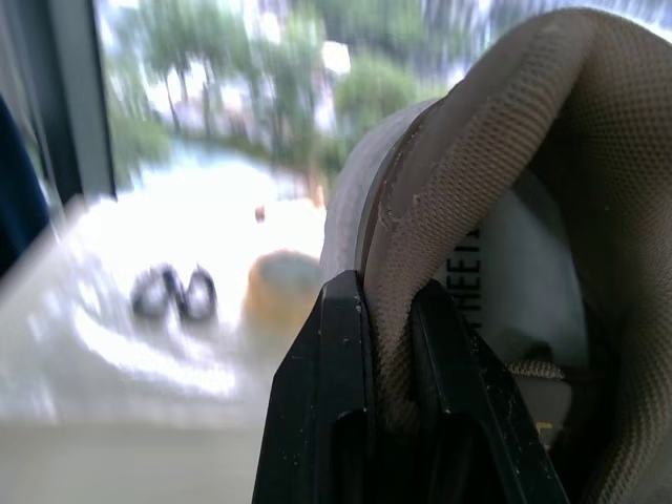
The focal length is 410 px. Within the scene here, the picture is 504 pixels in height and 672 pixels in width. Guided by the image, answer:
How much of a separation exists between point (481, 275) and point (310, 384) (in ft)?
0.202

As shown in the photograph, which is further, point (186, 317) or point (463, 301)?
point (186, 317)

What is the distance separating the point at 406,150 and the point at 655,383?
0.199ft

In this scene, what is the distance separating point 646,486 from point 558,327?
0.038 meters

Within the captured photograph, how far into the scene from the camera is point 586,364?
98 mm

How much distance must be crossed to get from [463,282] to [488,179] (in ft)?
0.151

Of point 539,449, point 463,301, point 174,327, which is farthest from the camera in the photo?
point 174,327

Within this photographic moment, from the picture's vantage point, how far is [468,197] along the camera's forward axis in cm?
6.7

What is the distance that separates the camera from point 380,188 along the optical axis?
0.081 m

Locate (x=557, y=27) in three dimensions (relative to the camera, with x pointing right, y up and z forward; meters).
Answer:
(0.032, 0.033, 0.062)

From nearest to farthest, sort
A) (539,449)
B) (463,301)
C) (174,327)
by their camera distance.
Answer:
(539,449) < (463,301) < (174,327)

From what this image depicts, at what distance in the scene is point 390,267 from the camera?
0.233 ft

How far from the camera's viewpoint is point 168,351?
0.397 meters

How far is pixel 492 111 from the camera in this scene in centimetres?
6.1

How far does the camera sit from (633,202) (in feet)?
0.250

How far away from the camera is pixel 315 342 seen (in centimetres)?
6.8

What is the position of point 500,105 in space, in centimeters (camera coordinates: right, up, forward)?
(2.4, 2.1, 6.1)

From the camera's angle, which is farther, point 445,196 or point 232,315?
point 232,315

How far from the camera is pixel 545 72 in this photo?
0.199ft

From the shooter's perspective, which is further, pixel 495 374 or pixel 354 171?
pixel 354 171

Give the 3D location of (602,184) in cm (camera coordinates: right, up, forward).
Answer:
(5.2, 1.3, 8.2)

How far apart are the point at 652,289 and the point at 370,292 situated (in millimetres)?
57

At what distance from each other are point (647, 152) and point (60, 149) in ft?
2.603
